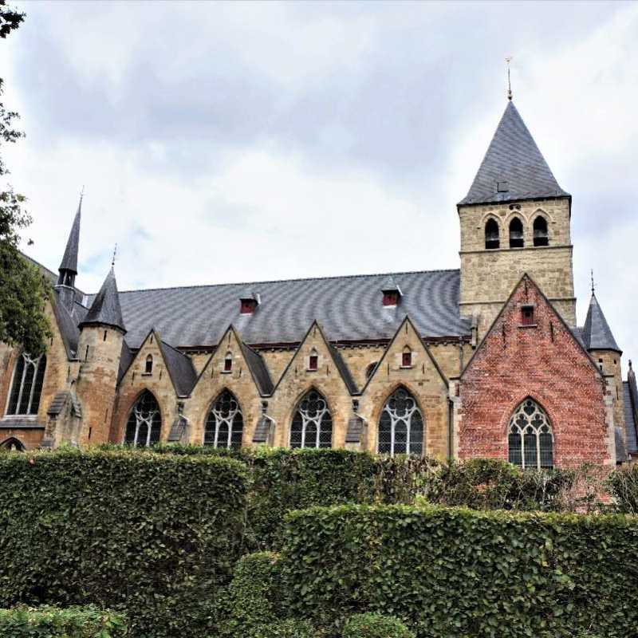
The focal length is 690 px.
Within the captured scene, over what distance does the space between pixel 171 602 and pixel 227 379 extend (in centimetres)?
1868

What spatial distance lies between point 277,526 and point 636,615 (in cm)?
836

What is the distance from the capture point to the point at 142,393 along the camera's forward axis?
3250 centimetres

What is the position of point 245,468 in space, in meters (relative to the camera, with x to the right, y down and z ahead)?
(-1.54, 3.12, 14.47)

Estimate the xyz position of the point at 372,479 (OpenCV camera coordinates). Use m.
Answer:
(1.37, 4.10, 17.69)

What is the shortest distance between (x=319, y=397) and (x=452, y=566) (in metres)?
18.4

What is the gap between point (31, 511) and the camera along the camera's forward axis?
14.1 metres

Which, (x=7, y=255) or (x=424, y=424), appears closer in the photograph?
(x=7, y=255)

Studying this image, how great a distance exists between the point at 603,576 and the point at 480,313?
908 inches

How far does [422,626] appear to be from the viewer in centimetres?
1164

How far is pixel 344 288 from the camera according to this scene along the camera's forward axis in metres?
39.0

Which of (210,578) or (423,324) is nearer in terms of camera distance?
(210,578)

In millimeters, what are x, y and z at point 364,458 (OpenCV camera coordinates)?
(1182, 3608, 17875)

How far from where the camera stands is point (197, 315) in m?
39.1

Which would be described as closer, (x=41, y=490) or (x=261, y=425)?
(x=41, y=490)

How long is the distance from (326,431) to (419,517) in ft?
56.9

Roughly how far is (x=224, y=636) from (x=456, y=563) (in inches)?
175

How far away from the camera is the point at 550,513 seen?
12180 millimetres

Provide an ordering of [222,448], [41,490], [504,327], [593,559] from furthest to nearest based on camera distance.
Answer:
[504,327] → [222,448] → [41,490] → [593,559]

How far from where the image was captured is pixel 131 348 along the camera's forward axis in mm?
36594

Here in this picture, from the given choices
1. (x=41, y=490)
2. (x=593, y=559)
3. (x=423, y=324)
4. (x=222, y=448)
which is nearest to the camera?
(x=593, y=559)

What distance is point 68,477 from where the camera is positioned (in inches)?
558

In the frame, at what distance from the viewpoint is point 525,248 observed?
1375 inches
